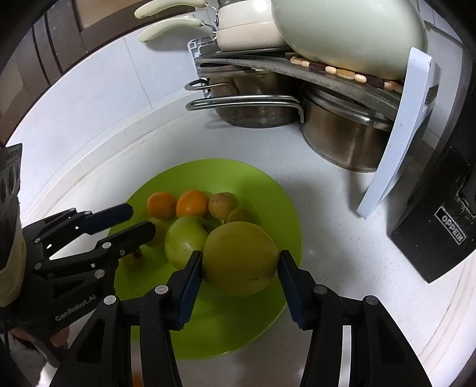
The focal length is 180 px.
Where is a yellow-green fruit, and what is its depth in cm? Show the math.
Position in the image: (240, 255)
Edges: (203, 256), (278, 261)
Size in the image = sqrt((278 - 203)^2 + (261 - 256)^2) = 75 px
Actual size: about 4.4 cm
Distance = focal length * actual size / size in the image = 180 * 4.4 / 75 = 10.6 cm
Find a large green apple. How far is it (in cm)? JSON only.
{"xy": [187, 235], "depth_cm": 13.1}
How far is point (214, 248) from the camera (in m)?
0.103
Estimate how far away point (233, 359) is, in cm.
11.2
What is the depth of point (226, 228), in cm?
11.0
